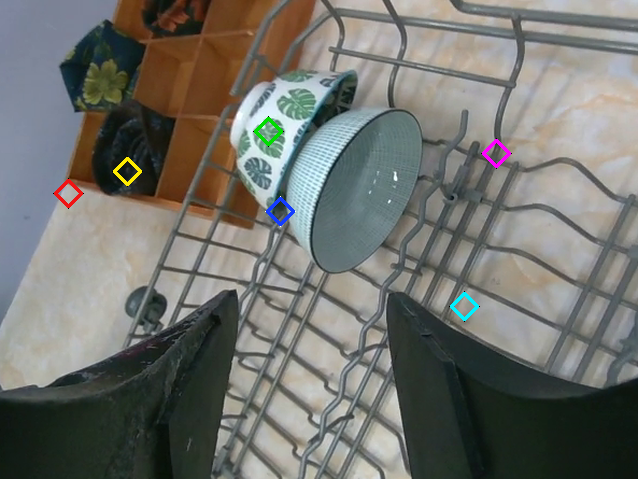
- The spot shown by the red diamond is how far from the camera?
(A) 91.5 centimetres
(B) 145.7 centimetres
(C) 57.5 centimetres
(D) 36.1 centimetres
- (C)
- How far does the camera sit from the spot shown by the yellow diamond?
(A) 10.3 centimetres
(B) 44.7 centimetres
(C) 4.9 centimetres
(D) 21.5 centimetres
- (B)
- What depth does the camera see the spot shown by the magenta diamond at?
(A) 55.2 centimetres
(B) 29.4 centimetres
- (B)
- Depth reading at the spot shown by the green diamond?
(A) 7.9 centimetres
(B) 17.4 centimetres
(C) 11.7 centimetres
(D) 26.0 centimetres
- (D)
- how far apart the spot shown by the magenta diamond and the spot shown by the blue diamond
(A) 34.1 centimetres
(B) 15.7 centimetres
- (B)
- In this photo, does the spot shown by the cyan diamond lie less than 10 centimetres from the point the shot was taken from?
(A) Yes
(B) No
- (B)
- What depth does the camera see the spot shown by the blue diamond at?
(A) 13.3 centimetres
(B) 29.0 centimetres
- (B)
